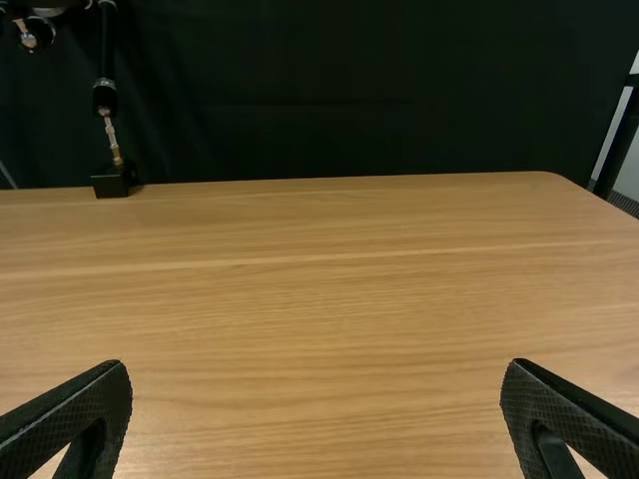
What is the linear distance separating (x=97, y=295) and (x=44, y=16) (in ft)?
1.141

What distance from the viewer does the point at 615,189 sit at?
159.7 cm

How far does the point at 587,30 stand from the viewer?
0.642 metres

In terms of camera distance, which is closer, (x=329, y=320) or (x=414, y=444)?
(x=414, y=444)

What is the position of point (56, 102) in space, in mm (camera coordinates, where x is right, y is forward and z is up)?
(-415, 620, 225)

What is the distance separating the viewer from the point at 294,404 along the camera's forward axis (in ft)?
0.871

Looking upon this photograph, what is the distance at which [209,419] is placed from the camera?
255 mm

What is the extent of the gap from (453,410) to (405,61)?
564mm

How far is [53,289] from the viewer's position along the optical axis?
375 millimetres

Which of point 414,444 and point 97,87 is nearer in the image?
point 414,444

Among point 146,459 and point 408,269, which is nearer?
point 146,459

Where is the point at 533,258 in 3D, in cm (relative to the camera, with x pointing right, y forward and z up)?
(24.2, 42.2, -1.9)

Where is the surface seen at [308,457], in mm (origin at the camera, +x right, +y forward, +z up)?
(-3, 233, -131)

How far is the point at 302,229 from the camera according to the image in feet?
1.576

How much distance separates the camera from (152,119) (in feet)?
2.125

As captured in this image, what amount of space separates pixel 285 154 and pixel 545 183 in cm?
43.1

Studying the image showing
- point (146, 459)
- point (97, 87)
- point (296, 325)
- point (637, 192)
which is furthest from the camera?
point (637, 192)

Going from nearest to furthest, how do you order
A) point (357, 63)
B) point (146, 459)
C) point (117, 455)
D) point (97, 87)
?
1. point (117, 455)
2. point (146, 459)
3. point (97, 87)
4. point (357, 63)

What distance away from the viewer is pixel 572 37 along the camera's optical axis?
645 millimetres

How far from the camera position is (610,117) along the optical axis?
725mm

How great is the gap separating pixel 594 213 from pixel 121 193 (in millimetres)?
661

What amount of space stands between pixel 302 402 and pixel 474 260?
256 mm

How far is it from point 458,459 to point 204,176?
0.607 m
